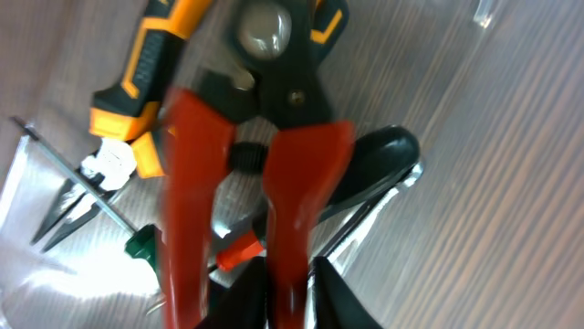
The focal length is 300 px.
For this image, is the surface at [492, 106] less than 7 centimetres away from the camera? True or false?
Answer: False.
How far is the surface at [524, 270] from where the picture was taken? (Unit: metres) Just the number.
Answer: 0.167
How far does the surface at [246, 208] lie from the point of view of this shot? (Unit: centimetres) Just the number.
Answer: 14.4
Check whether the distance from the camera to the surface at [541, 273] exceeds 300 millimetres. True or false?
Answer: False.
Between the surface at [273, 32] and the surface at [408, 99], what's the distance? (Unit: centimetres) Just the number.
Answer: 7.7
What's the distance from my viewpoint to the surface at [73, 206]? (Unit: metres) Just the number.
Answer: 0.134
